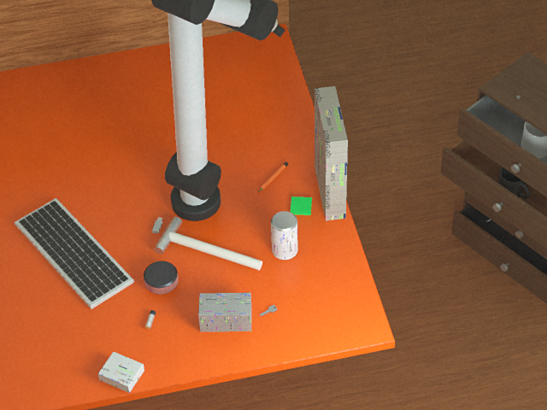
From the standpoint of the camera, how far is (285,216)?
323.9 cm

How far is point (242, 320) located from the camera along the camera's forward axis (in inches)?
123.19

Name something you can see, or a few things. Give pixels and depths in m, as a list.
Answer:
- can (284, 235): 3.225 m
- box (121, 371): 3.063 m

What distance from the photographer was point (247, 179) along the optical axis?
3486 mm

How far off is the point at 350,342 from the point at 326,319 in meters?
0.090

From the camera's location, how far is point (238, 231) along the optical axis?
3.371 meters

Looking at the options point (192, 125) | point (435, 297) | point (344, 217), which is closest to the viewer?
point (192, 125)

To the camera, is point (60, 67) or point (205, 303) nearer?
point (205, 303)

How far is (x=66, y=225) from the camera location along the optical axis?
337.7cm

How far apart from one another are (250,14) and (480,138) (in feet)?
3.681

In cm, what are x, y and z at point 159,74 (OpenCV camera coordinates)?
(-33.0, -37.7, 376.1)

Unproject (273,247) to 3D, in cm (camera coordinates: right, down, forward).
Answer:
(-0.1, 10.7, 329.0)

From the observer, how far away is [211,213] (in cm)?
339.4

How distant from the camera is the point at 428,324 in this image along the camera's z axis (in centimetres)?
417.9

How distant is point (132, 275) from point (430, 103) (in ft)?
6.200

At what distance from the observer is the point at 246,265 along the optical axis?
3.280 metres

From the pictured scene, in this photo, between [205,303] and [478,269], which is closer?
[205,303]

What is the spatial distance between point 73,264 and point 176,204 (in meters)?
0.312
